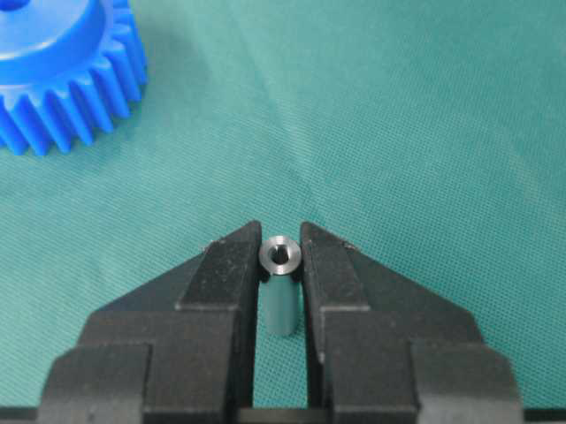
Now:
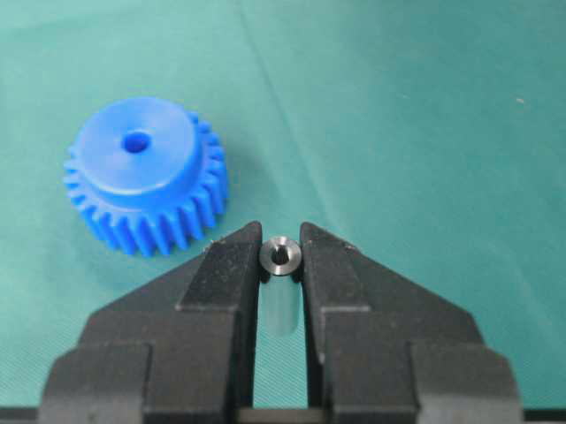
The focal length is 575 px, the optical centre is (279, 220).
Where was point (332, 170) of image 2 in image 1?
[279, 46]
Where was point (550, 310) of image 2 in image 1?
[554, 197]
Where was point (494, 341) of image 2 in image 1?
[487, 237]
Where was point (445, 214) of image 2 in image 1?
[420, 91]
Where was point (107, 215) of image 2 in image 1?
out of view
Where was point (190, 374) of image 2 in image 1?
on the gripper
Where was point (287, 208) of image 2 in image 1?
[223, 91]
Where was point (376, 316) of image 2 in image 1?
on the gripper
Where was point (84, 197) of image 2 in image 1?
out of view
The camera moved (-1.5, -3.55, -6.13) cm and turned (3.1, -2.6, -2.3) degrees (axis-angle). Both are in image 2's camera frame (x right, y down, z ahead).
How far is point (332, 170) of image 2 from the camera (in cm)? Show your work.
Same point in image 1: (279, 46)
Lens distortion: small
With the camera's turn undone = (279, 46) rotated by (-3.1, 2.6, 2.3) degrees = (311, 80)
Shift in y = 80 - 170 = -90 px
Pixels from centre = 80 - 220 = -140 px
Depth = (focal length * move down - pixels from centre * move ahead) / shift = (575 * (-3.55) - (-140) * (-6.13)) / (-90) = (-2041.25 - 858.2) / (-90) = -2899.45 / (-90) = 32.2 cm
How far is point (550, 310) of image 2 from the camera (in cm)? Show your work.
Same point in image 1: (554, 197)
Lens distortion: small
With the camera's turn undone = (554, 197) rotated by (-3.1, 2.6, 2.3) degrees = (587, 240)
Shift in y = 240 - 310 = -70 px
Pixels from centre = 240 - 220 = 20 px
Depth = (focal length * move down - pixels from centre * move ahead) / shift = (575 * (-3.55) - 20 * (-6.13)) / (-70) = (-2041.25 - (-122.6)) / (-70) = -1918.65 / (-70) = 27.4 cm
